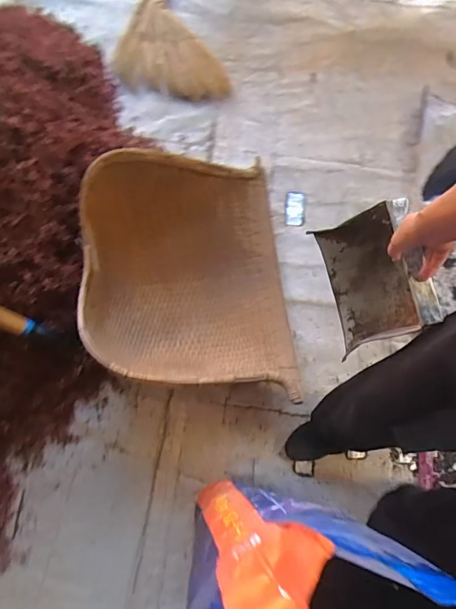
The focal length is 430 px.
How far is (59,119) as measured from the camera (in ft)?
4.001

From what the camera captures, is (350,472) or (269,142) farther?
(269,142)

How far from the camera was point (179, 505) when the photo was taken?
1037 mm

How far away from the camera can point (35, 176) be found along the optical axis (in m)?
1.118

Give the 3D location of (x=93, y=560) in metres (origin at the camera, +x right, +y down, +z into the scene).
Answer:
(-0.310, 0.589, 0.987)

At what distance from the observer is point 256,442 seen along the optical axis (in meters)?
1.101

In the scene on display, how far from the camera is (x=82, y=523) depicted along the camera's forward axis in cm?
101.3

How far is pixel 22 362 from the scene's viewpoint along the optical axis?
3.539 ft

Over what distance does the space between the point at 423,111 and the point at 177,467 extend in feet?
4.465

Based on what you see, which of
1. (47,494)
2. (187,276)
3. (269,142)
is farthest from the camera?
(269,142)

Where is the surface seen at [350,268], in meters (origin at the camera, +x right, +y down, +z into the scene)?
(0.234, -0.069, 0.820)

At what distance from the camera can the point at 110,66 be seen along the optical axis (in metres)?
1.432

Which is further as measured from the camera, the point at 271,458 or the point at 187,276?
the point at 187,276

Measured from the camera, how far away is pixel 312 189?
1352 millimetres

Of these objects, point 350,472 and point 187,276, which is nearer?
point 350,472

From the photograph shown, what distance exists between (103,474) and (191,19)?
4.976ft

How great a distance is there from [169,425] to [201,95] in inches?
42.52

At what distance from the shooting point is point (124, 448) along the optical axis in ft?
3.516

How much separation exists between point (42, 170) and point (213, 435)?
0.830 m

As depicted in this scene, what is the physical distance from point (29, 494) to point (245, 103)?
1.334 m

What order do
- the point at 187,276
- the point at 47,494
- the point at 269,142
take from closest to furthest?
the point at 47,494, the point at 187,276, the point at 269,142

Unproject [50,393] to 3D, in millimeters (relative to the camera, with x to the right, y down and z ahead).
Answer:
(-453, 226, 1093)

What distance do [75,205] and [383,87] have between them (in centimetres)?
110.6
